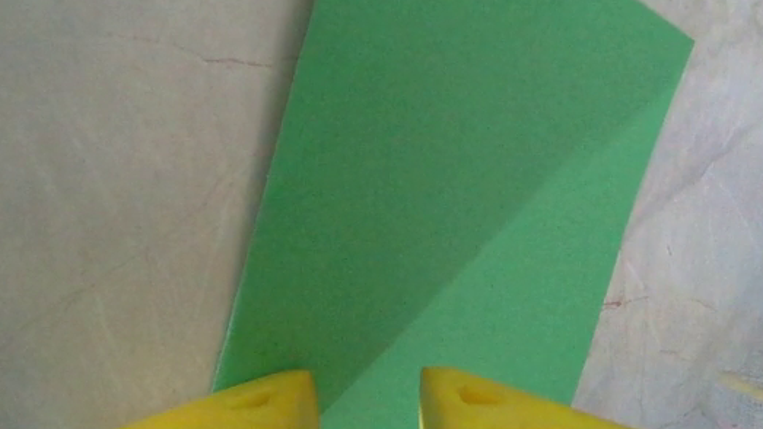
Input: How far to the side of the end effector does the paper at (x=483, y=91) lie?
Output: 2.1 centimeters right
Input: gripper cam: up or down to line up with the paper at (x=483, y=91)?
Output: Up
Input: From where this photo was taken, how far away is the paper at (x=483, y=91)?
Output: 9.8 centimeters
